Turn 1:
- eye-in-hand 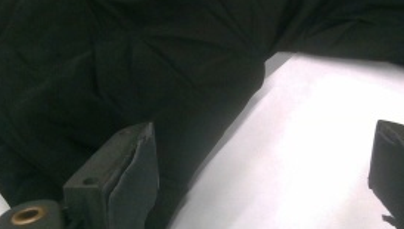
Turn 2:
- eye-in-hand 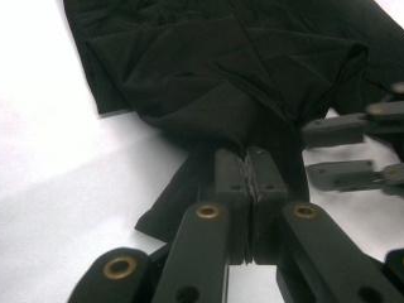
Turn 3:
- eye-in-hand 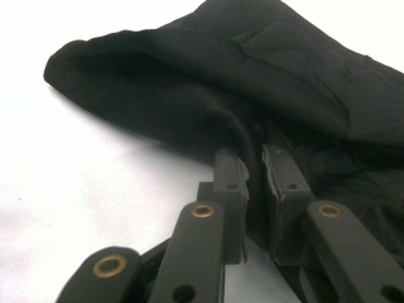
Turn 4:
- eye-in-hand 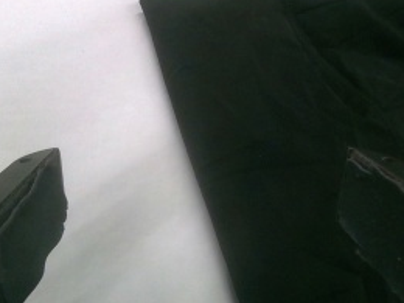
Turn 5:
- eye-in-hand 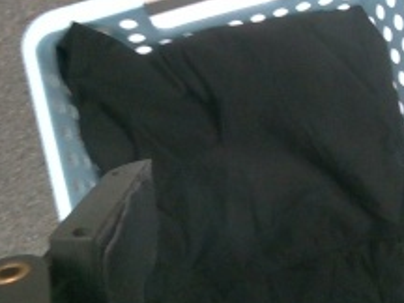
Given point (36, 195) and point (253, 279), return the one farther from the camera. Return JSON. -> {"value": "point (36, 195)"}
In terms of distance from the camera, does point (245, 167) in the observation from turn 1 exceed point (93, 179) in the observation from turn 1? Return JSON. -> {"value": true}
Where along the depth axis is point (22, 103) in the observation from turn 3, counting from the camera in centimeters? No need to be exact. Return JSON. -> {"value_cm": 13}
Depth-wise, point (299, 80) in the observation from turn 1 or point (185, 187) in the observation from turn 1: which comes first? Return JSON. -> {"value": "point (185, 187) in the observation from turn 1"}
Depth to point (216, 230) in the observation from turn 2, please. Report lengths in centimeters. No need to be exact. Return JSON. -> {"value_cm": 6}
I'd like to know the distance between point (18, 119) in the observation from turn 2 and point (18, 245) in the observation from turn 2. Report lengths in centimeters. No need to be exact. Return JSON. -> {"value_cm": 7}
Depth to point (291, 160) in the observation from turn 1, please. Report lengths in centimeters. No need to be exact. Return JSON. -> {"value_cm": 16}
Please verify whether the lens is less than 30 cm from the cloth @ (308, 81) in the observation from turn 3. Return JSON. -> {"value": true}
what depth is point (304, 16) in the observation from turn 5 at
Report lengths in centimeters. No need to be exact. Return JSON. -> {"value_cm": 25}
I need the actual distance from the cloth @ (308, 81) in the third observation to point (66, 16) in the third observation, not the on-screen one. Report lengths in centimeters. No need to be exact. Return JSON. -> {"value_cm": 13}
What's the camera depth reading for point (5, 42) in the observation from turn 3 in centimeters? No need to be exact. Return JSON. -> {"value_cm": 14}
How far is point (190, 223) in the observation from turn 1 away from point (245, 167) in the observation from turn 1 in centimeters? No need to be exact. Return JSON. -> {"value_cm": 4}
